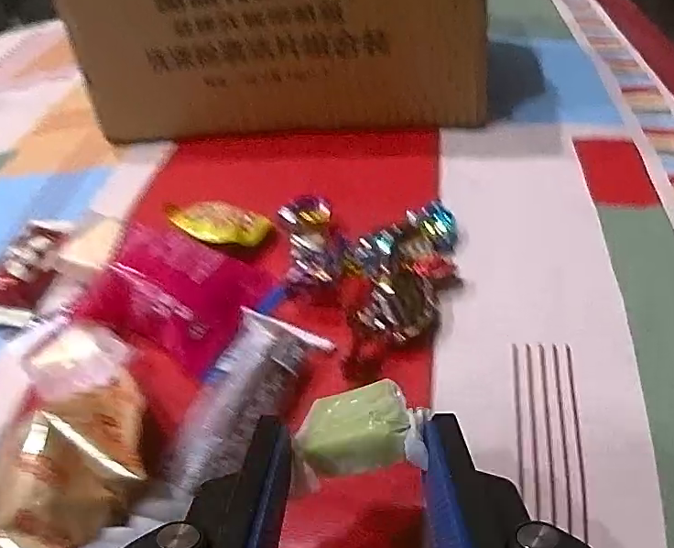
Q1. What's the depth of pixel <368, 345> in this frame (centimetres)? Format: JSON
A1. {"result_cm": 19.2}

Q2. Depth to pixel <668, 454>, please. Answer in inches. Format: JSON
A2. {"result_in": 5.8}

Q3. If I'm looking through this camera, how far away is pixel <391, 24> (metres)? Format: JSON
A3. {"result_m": 0.255}

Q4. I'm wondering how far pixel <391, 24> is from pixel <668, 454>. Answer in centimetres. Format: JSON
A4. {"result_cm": 22.1}

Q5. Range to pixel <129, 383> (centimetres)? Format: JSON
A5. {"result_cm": 15.5}

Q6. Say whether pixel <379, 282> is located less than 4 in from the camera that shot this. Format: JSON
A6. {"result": false}

